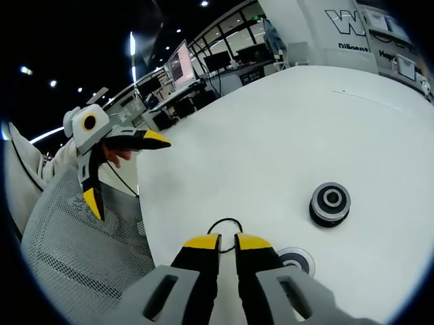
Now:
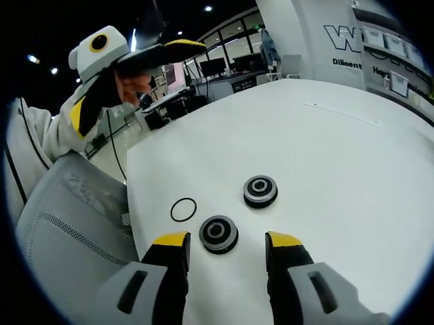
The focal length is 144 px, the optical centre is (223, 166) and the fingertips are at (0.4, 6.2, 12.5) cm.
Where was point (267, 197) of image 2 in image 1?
[343, 213]
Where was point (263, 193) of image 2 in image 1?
[337, 210]
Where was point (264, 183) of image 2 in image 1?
[338, 195]
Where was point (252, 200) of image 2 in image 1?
[325, 219]
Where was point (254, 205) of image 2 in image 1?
[324, 224]
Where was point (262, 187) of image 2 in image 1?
[336, 201]
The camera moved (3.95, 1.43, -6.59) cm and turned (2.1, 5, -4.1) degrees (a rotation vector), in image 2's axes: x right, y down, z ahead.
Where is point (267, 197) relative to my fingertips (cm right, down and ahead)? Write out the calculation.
Same point in image 1: (343, 213)
Lens distortion: too large to triangulate
Estimated depth ≈ 15.8 cm
Right of the camera ≈ 5.0 cm
Down from the camera ≈ 3.6 cm
Offset = (right, down, depth) - fingertips = (5.0, 3.6, 15.8) - (0.4, 6.2, 12.5) = (4.6, -2.6, 3.3) cm
Between the fingers? no
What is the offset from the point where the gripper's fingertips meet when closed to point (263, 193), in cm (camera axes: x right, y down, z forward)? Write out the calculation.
Same point in image 1: (337, 210)
Lens distortion: too large to triangulate
Estimated depth ≈ 16.3 cm
Right of the camera ≈ 4.7 cm
Down from the camera ≈ 3.3 cm
Offset = (right, down, depth) - fingertips = (4.7, 3.3, 16.3) - (0.4, 6.2, 12.5) = (4.3, -2.9, 3.8) cm
Between the fingers? no
